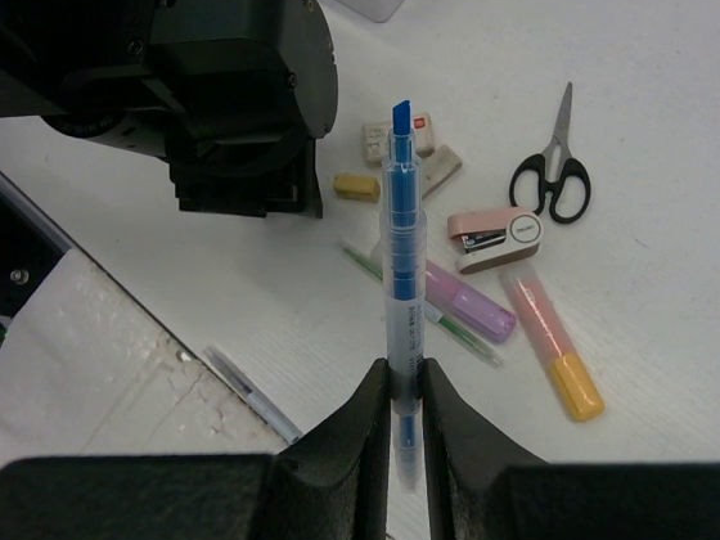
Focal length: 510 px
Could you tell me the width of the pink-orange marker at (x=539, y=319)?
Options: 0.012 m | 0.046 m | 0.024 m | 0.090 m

0.024 m

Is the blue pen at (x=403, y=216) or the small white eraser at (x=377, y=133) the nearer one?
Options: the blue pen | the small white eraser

the blue pen

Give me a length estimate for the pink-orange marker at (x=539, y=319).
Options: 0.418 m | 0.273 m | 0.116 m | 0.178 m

0.116 m

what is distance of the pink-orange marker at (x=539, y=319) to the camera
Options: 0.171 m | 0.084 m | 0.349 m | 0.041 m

0.349 m

